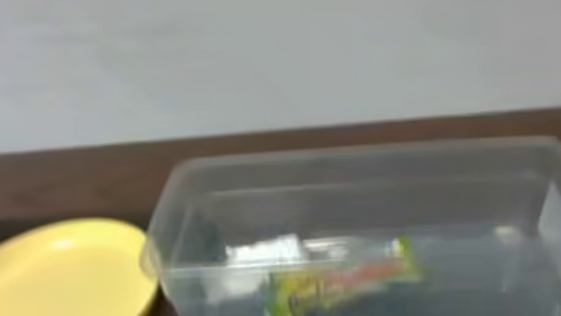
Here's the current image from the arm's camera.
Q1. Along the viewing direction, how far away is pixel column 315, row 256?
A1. That's 44.0 cm.

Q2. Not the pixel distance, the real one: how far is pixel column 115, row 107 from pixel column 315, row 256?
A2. They're about 35.5 cm apart.

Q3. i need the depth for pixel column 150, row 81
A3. 64.7 cm or so.

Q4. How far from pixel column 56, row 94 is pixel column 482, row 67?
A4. Close to 51.6 cm.

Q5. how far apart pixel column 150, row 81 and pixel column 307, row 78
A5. My estimate is 18.7 cm.

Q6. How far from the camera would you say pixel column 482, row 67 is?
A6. Maybe 61.4 cm.

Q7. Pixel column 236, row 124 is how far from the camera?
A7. Depth: 67.2 cm.

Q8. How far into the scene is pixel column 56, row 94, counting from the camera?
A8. Maybe 66.2 cm.

